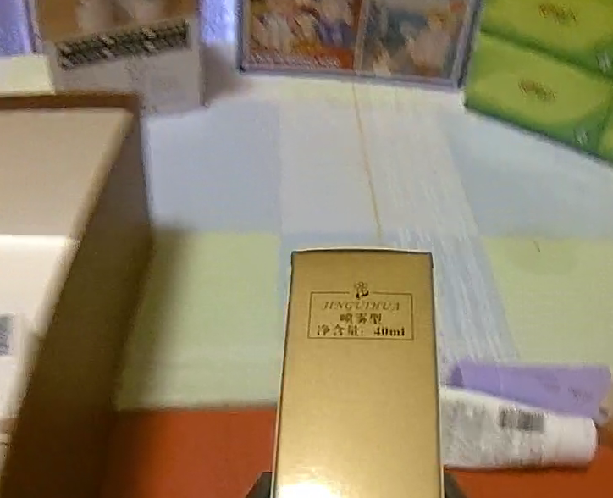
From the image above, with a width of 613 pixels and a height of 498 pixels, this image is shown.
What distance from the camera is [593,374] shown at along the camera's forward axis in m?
0.355

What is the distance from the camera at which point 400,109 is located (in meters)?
0.580

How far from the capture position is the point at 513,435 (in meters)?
0.309

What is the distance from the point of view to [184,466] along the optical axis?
0.312 meters

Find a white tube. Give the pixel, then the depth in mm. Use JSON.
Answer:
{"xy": [514, 427], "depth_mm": 309}

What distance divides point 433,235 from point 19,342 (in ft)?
0.947

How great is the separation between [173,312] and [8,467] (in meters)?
0.206

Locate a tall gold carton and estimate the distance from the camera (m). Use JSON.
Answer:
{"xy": [357, 419], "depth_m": 0.126}

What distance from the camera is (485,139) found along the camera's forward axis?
0.555 metres

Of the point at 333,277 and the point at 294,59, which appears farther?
the point at 294,59

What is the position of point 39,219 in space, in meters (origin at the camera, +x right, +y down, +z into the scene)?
(-0.187, -0.025, 0.417)

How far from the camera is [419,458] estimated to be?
0.120 metres

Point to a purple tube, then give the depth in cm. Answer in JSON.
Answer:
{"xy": [528, 379], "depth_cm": 33.5}

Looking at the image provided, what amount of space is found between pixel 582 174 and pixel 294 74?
291 mm

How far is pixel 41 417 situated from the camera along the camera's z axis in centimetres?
22.1

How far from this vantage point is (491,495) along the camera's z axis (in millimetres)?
304

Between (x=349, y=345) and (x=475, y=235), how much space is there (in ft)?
1.112

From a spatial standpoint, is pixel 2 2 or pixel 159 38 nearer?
pixel 159 38

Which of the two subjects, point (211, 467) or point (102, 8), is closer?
point (211, 467)

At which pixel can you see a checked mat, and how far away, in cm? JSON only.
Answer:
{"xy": [547, 270], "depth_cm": 43.2}

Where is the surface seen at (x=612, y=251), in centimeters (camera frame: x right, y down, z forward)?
(23.8, -0.3, 45.4)
